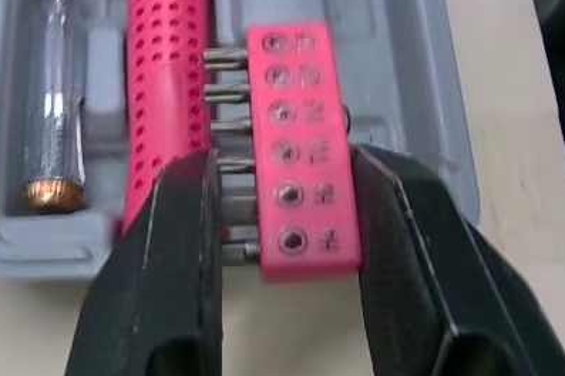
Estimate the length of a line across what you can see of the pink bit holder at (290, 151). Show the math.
Actual size ~ 1.6 cm
Edges: (254, 154), (349, 147)
Size in the image = sqrt((349 - 254)**2 + (154 - 147)**2) = 95 px
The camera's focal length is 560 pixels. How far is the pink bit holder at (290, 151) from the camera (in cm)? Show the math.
Distance = focal length * actual size / size in the image = 560 * 1.6 / 95 = 9.4 cm
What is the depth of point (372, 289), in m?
0.080
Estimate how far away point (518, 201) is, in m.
0.157
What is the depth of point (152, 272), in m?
0.064
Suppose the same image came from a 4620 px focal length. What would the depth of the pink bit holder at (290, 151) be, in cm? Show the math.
Distance = focal length * actual size / size in the image = 4620 * 1.6 / 95 = 77.8 cm
